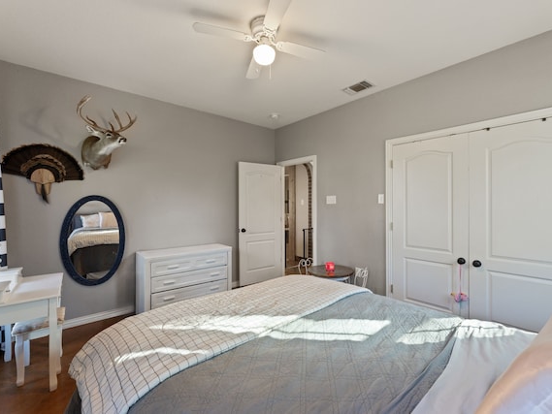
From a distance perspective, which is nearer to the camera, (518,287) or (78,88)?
(518,287)

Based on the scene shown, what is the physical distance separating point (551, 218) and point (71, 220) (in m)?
4.39

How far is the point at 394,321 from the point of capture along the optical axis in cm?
144

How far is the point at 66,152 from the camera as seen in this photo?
301cm

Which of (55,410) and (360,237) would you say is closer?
(55,410)

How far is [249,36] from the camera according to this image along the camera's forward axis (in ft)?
6.27

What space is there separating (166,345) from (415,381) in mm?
976

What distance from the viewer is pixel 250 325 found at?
138cm

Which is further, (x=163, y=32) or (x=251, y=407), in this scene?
(x=163, y=32)

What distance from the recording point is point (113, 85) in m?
3.18

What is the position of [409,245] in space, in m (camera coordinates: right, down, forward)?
(1.45, 0.42, 2.90)

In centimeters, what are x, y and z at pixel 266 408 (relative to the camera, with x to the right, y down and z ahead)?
(-3, 62, 85)

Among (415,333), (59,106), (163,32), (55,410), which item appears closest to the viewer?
(415,333)

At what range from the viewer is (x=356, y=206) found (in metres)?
3.44

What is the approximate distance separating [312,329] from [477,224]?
1983 mm

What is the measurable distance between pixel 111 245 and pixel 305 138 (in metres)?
2.89

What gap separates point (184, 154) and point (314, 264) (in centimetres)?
235

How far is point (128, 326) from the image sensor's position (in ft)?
4.65

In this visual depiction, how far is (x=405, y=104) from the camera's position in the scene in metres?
2.92

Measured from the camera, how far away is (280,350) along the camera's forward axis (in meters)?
1.17

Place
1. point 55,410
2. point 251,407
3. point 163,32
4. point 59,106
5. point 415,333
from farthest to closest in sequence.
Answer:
point 59,106, point 163,32, point 55,410, point 415,333, point 251,407

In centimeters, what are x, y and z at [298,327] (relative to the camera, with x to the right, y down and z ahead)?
(12, 61, 140)

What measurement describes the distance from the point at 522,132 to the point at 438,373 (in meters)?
2.21
